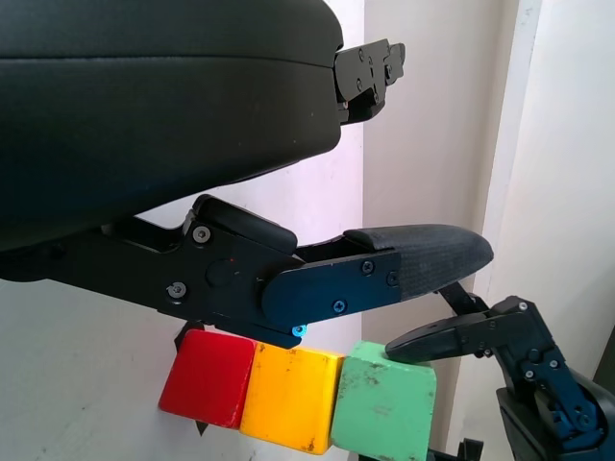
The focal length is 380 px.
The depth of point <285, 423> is 7.9 in.
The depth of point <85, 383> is 6.5 in.
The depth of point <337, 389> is 8.3 in.
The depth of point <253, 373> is 8.2 in.
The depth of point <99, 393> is 6.8 in.
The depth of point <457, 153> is 23.1 in.
